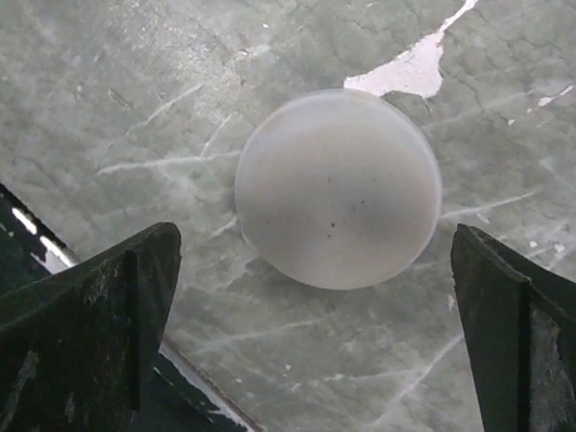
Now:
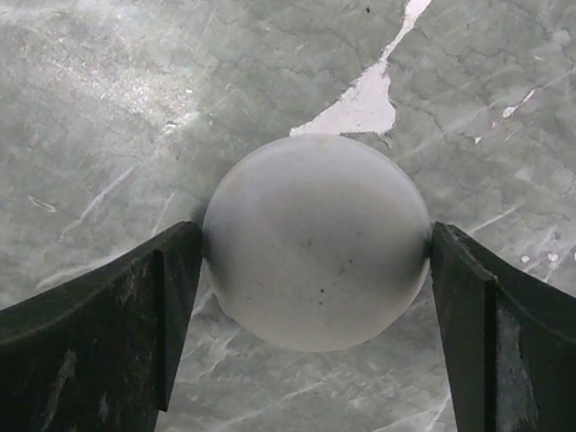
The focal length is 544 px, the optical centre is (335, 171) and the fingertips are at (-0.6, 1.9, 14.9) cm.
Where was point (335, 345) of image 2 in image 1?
[339, 284]
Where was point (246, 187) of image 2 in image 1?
[285, 126]
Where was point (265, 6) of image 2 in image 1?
out of view
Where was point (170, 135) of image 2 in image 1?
[240, 61]
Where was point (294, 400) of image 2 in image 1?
[294, 330]
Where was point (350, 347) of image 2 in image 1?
[353, 290]
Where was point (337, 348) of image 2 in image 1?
[341, 288]
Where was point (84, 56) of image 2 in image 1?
out of view
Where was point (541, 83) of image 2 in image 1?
out of view
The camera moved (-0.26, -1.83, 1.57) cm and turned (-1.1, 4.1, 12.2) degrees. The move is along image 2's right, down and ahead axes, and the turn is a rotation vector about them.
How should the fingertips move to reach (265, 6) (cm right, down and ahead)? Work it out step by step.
Same point in image 1: out of view, so can't triangulate
Estimated depth: about 13.3 cm
Right of the camera = (x - centre x) * depth / focal length = (265 - 335) * 13.3 / 544 = -1.7 cm
Down from the camera = (y - centre y) * depth / focal length = (6 - 171) * 13.3 / 544 = -4.0 cm
From the fingertips = (right, down, depth) - fingertips = (-1.7, -4.0, 13.3) - (-0.6, 1.9, 14.9) = (-1.1, -5.9, -1.6) cm
Between the fingers? no
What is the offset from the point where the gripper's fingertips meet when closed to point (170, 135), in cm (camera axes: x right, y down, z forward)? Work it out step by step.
Same point in image 1: (240, 61)
Lens distortion: small
Corrected for the turn = (240, 61) rotated by (1.1, -4.1, -12.2) degrees = (176, 75)
Parallax in y = 75 - 135 = -60 px
Pixels from centre = 75 - 171 = -96 px
Depth = (focal length * move down - pixels from centre * move ahead) / parallax = (544 * (-1.83) - (-96) * 1.57) / (-60) = (-995.52 - (-150.72)) / (-60) = -844.8 / (-60) = 14.1 cm
Right of the camera = (x - centre x) * depth / focal length = (170 - 335) * 14.1 / 544 = -4.3 cm
Down from the camera = (y - centre y) * depth / focal length = (135 - 171) * 14.1 / 544 = -0.9 cm
From the fingertips = (right, down, depth) - fingertips = (-4.3, -0.9, 14.1) - (-0.6, 1.9, 14.9) = (-3.7, -2.8, -0.8) cm
Between the fingers? no
